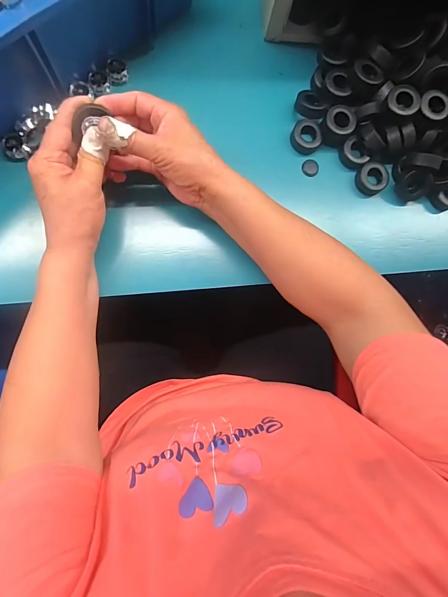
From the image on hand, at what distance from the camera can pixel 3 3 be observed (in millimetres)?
249

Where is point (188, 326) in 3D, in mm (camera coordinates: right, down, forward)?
(-68, 53, 595)

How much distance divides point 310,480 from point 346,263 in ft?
0.639

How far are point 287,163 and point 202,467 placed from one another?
0.357m

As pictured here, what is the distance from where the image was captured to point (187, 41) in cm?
40.1

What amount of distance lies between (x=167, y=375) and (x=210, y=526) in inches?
15.14

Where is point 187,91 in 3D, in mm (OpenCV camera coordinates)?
(-47, -264, 404)

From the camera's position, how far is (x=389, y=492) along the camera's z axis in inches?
8.36

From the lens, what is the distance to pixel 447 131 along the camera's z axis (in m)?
0.383

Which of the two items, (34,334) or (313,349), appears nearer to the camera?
(34,334)

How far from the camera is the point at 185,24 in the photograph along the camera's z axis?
39.9cm

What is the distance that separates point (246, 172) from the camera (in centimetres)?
40.6

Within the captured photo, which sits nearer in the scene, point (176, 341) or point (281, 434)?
point (281, 434)

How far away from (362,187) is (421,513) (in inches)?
13.86

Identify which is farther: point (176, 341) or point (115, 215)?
point (176, 341)

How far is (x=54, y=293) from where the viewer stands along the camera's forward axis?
296 millimetres

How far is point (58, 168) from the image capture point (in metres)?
0.282

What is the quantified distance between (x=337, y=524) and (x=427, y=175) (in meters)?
0.393

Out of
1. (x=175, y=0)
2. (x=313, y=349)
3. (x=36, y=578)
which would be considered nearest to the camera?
(x=36, y=578)

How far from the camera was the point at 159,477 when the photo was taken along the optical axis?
0.881 feet

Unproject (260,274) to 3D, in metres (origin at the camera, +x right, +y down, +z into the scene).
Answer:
(0.041, -0.028, 0.357)

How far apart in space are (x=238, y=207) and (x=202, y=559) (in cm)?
27.9

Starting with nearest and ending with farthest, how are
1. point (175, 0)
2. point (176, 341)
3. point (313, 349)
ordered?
point (175, 0) → point (313, 349) → point (176, 341)
